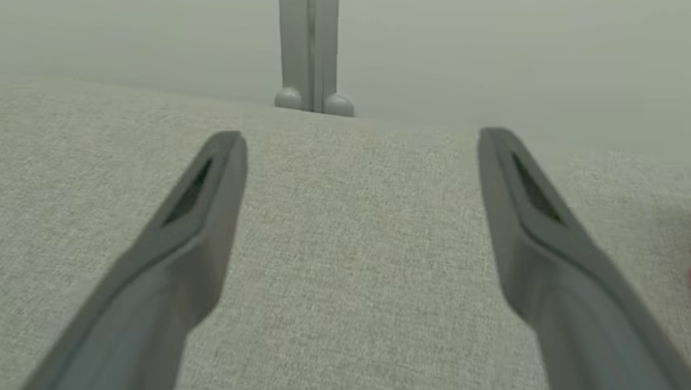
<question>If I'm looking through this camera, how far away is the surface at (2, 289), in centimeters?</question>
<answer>The depth is 29.5 cm.</answer>
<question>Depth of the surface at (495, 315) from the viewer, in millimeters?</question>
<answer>Depth: 296 mm.</answer>
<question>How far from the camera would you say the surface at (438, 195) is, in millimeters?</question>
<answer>Roughly 376 mm.</answer>
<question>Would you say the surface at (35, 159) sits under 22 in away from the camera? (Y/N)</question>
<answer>Y.</answer>
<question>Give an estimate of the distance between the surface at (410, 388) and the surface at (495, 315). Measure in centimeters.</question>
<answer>Roughly 6.0 cm in a straight line.</answer>
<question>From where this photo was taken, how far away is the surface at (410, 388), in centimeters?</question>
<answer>Its depth is about 26.3 cm.</answer>
